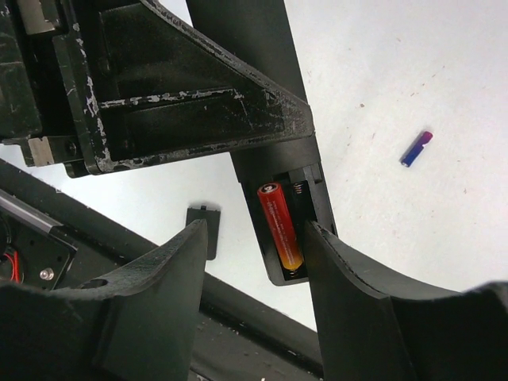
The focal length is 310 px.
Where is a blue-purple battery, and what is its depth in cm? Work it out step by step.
Position in the image: (425, 136)
Endpoints: (404, 164), (429, 132)
Span in the image = √((429 − 404)² + (164 − 132)²) = 41 px
Physical span ≈ 4.4 cm
Distance = focal length × physical span ÷ span in the image = 310 × 4.4 ÷ 41 = 33.3 cm
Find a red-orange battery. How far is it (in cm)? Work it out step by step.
Position in the image: (271, 194)
Endpoints: (267, 184), (295, 269)
Span in the image = √((295 − 267)² + (269 − 184)²) = 89 px
Physical span ≈ 4.2 cm
Distance = focal length × physical span ÷ span in the image = 310 × 4.2 ÷ 89 = 14.6 cm
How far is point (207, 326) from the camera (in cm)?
34.6
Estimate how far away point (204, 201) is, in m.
0.358
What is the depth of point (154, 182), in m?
0.364
